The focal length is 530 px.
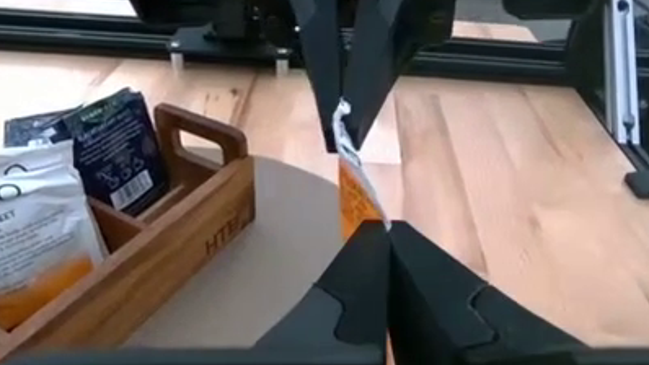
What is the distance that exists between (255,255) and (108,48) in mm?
345

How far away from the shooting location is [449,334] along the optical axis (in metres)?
0.064

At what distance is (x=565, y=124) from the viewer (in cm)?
47.8

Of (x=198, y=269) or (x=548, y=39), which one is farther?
(x=548, y=39)

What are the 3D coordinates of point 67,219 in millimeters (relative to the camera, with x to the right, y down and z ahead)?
(-126, 18, 263)

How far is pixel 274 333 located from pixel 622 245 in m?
0.353

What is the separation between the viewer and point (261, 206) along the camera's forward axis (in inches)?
14.24

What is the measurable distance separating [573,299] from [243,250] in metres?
0.199

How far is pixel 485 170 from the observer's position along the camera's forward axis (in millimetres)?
413

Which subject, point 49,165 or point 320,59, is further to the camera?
point 49,165

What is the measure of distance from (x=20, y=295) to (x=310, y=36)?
0.200 metres

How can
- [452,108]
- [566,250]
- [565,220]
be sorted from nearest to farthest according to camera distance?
1. [566,250]
2. [565,220]
3. [452,108]

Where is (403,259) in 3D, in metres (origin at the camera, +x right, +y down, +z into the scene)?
(0.013, 0.012, 0.086)

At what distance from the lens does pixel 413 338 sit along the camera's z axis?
0.267ft

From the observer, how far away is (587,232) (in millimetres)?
358

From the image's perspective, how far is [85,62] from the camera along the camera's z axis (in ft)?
1.753

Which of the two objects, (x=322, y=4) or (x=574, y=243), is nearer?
(x=322, y=4)

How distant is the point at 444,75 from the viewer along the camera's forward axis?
546 millimetres

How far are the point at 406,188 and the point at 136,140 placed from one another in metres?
0.190

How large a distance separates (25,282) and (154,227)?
2.52 inches

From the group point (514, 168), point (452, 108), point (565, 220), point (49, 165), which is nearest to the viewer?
point (49, 165)

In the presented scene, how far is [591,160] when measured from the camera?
431 mm

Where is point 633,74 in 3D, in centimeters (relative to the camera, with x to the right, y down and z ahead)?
(28.1, -9.9, 46.6)
